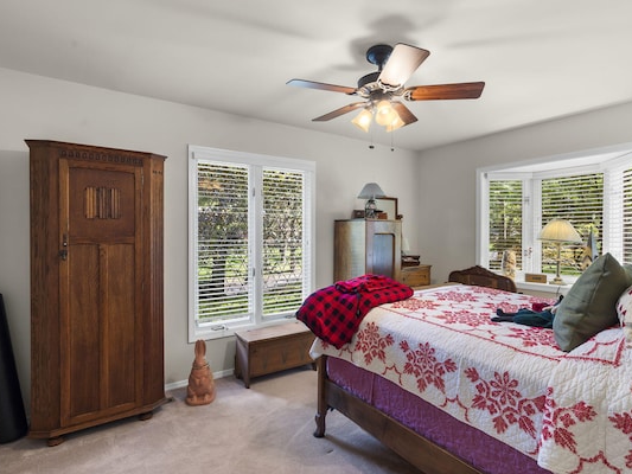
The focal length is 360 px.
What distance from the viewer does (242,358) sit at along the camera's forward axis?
330cm

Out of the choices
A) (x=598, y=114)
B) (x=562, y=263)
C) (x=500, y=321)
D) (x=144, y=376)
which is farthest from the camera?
(x=562, y=263)

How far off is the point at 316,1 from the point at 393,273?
2.93 metres

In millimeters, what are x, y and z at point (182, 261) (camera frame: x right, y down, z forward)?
(-1193, 216, 3233)

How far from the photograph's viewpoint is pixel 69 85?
274 cm

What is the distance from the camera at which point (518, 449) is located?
1313 millimetres

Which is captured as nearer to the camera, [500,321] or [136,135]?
[500,321]

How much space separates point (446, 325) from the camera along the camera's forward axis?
180 centimetres

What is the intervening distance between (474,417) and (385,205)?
11.0ft

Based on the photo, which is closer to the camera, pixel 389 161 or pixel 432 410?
pixel 432 410

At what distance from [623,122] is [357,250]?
8.61 ft

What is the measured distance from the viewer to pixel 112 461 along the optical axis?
7.18 feet

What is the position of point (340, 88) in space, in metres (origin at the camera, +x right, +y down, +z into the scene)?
(0.15, -0.86, 2.07)

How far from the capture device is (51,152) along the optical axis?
2299 millimetres

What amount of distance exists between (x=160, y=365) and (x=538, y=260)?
415 centimetres

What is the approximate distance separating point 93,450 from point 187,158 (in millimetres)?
2274

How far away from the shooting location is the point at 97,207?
2.47 metres

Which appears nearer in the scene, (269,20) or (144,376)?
(269,20)

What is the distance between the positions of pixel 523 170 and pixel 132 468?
4.60 meters

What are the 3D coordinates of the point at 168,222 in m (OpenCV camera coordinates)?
(-1.28, -0.13, 3.16)

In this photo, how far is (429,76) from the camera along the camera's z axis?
2.54m

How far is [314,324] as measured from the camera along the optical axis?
2206 mm

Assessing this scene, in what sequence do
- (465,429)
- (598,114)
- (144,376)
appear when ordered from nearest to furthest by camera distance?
(465,429) < (144,376) < (598,114)
